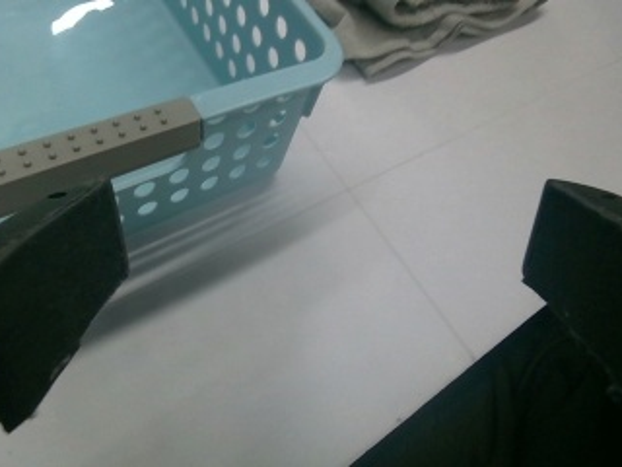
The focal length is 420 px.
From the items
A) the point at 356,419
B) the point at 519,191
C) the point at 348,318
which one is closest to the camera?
the point at 356,419

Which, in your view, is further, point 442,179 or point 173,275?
point 442,179

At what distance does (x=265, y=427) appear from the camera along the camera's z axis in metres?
0.169

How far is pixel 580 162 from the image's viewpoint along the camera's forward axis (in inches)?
11.49

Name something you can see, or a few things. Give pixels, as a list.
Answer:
- basket [261,107]

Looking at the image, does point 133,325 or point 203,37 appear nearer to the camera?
point 133,325

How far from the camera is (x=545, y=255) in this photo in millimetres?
85

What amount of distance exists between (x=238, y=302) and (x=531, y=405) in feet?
0.663

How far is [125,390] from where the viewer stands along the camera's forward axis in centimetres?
16.2

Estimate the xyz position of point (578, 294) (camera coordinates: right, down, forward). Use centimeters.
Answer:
(4.8, 1.1, 7.7)

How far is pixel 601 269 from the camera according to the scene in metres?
0.071

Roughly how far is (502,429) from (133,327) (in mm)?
229

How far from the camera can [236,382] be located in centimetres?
17.5

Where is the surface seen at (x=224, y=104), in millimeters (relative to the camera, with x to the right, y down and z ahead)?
(-28, -42, 135)

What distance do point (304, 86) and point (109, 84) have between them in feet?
0.452

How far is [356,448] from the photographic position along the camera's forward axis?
0.175 meters

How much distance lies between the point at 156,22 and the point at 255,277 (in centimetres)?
17.6

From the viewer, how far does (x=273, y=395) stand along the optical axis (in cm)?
17.6
